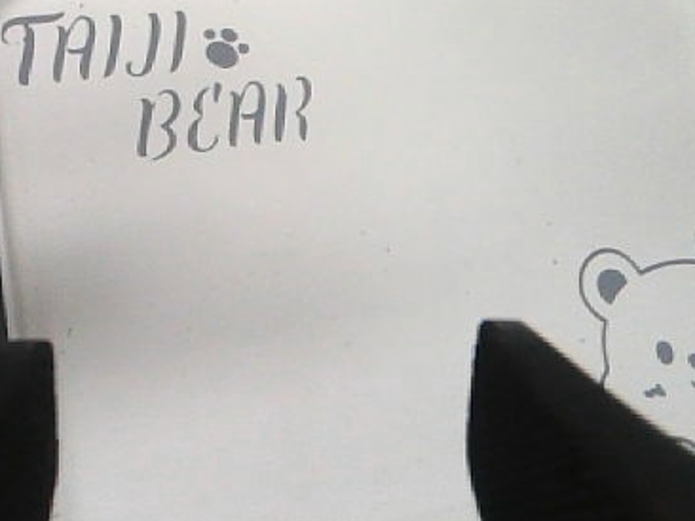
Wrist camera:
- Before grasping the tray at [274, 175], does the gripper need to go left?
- no
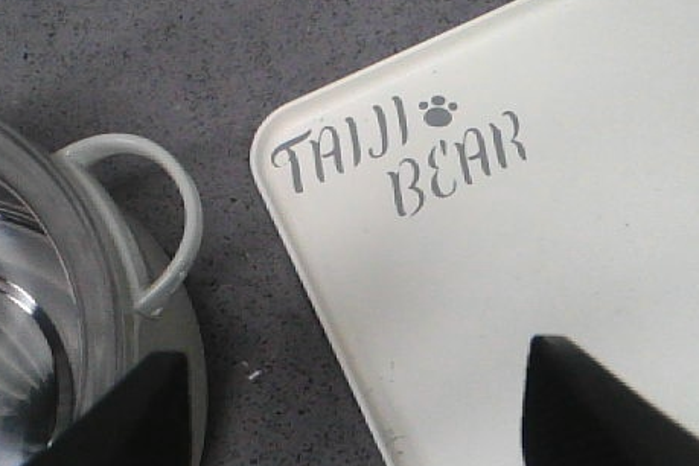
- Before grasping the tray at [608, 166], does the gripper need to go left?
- no
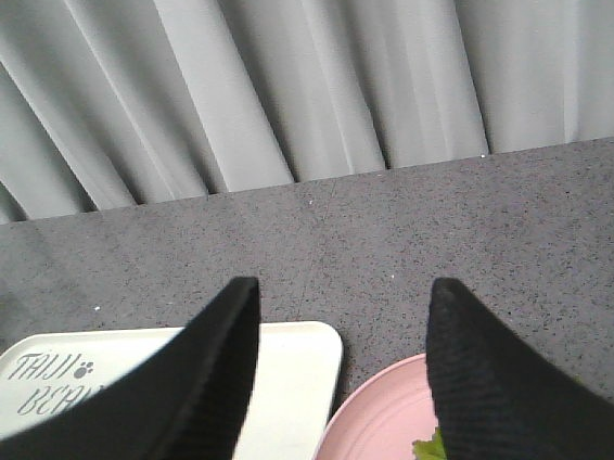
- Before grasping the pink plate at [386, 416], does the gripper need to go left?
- no
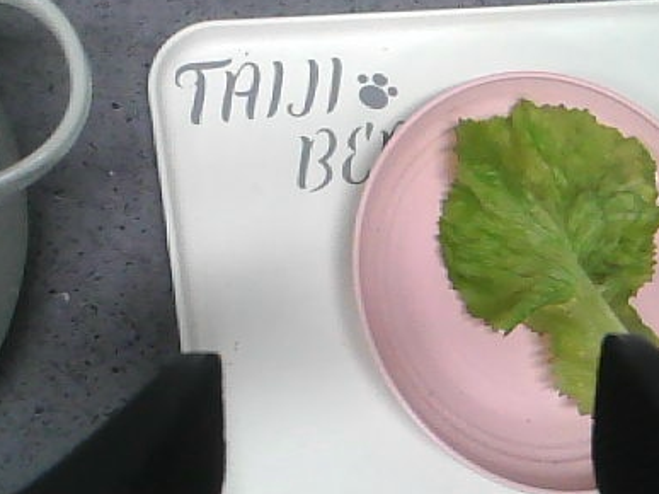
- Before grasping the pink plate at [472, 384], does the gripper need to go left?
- no
